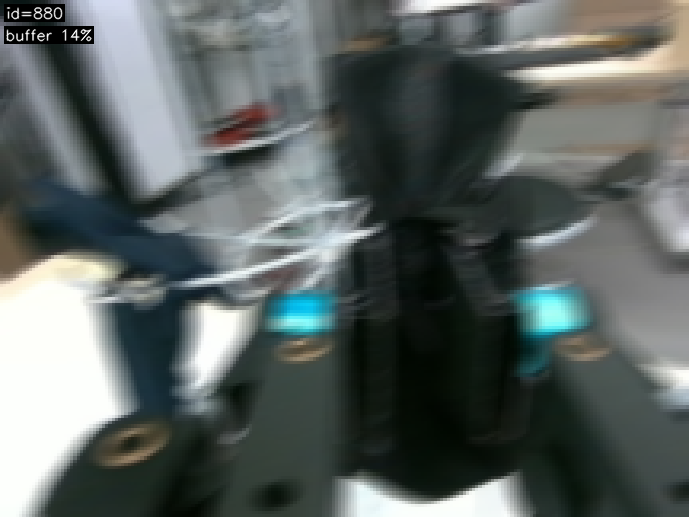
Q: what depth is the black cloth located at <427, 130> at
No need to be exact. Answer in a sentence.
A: It's about 0.1 meters away.
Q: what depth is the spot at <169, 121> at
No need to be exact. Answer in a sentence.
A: Its depth is about 2.5 meters.
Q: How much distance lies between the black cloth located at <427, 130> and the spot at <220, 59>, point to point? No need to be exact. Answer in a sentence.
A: That's roughly 3.1 meters.
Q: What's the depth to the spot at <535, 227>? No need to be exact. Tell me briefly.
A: About 1.0 meters from the camera.
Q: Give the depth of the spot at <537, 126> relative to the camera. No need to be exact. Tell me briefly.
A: Roughly 1.7 meters from the viewpoint.
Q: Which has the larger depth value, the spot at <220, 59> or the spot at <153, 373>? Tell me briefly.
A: Probably the spot at <220, 59>.
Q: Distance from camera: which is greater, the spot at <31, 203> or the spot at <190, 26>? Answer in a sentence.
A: The spot at <190, 26> is more distant.
